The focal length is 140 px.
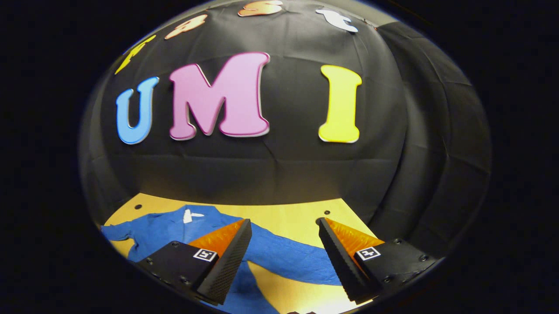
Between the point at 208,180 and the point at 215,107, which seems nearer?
the point at 215,107

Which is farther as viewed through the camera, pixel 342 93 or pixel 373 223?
pixel 373 223

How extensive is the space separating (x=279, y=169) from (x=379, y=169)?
0.478m

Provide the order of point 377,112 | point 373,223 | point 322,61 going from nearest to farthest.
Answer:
point 322,61 < point 377,112 < point 373,223

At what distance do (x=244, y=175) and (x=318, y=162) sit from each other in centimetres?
27.6

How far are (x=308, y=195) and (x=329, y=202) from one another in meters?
0.102

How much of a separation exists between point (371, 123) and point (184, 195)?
0.875 m

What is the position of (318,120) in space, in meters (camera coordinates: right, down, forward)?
(0.127, -0.150, 0.434)

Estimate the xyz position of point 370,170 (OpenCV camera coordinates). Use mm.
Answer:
(410, 53, 540)

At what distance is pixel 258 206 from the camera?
0.540 m

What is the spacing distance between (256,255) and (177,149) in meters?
0.480

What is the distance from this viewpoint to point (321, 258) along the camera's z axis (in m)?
0.265

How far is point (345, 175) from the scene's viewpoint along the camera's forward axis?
0.536 m

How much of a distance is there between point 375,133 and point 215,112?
0.603 meters

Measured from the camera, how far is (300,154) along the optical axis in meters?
0.480

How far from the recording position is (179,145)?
413 millimetres

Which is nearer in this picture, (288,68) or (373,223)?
(288,68)

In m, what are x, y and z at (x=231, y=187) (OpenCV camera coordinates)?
(-0.190, 0.118, 0.509)

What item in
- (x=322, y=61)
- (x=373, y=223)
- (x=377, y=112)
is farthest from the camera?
(x=373, y=223)

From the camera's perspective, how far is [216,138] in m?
0.425

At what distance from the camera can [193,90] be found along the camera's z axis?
34.3 centimetres

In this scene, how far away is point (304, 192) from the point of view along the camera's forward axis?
554mm

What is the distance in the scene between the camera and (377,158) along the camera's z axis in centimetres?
51.7
